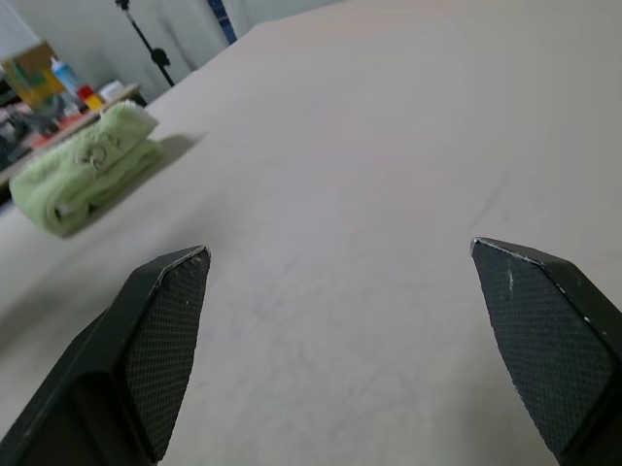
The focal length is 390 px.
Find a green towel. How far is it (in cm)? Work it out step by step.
Position in the image: (76, 177)
Edges: (28, 217), (150, 117)
Apparent span = sqrt((150 - 28)^2 + (217 - 117)^2) = 158 px
Physical span ≈ 15.8 cm
Distance from the camera = focal length * physical span / apparent span = 390 * 15.8 / 158 = 39.0 cm
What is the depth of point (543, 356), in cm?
7.2
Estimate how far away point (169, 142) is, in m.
0.464
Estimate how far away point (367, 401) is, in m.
0.137
